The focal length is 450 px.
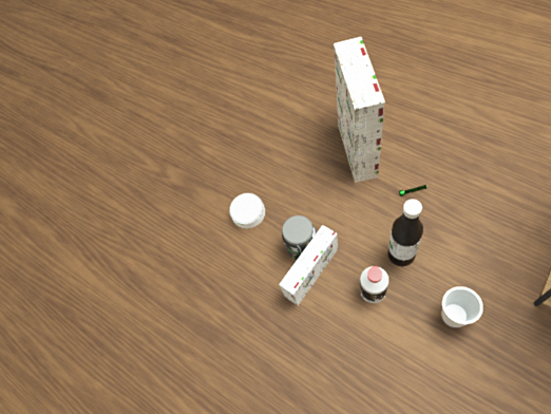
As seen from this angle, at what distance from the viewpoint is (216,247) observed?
1.113 m

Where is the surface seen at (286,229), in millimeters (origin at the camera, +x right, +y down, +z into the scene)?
(24, 50, 995)

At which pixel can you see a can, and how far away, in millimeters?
(247, 210), 1107 millimeters

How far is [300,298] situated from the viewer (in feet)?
3.276

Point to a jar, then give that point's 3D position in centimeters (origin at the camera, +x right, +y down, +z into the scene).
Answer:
[297, 234], at (4.7, 6.1, 98.5)

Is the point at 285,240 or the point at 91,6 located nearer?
the point at 285,240

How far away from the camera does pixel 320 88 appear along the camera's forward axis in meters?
1.294

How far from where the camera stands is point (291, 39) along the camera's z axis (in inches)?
55.14

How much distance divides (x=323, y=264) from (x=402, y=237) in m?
0.202

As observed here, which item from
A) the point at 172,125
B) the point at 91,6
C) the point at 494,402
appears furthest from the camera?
the point at 91,6

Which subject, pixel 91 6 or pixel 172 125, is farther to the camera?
pixel 91 6

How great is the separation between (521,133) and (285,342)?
0.762 m

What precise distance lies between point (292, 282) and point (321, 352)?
0.534 feet

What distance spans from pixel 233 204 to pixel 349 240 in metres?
0.295

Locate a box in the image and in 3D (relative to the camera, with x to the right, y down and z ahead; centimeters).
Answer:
(309, 265), at (7.3, 12.4, 96.0)

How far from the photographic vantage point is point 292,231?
99.0cm

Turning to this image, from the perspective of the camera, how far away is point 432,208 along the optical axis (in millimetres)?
1073

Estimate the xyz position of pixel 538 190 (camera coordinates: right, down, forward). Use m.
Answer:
(0.601, -0.037, 1.053)

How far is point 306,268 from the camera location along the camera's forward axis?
3.143 feet

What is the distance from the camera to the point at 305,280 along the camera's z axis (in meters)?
0.963
